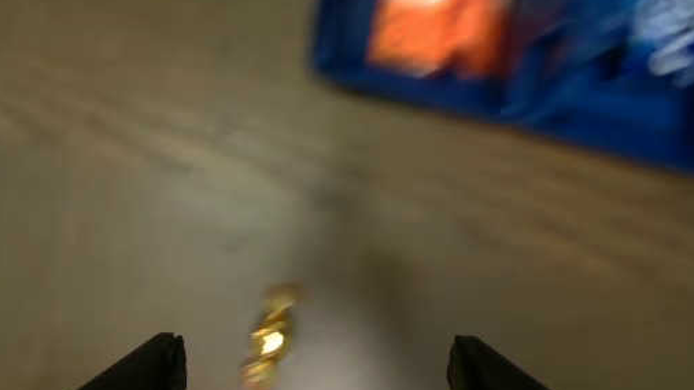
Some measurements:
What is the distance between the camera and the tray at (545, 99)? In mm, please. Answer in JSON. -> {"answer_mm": 209}
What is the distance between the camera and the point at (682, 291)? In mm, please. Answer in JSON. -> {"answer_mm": 242}
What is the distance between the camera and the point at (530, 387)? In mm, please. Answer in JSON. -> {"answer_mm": 71}
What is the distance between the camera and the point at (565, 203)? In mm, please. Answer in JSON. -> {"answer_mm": 242}
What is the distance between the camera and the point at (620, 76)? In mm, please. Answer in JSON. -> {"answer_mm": 220}
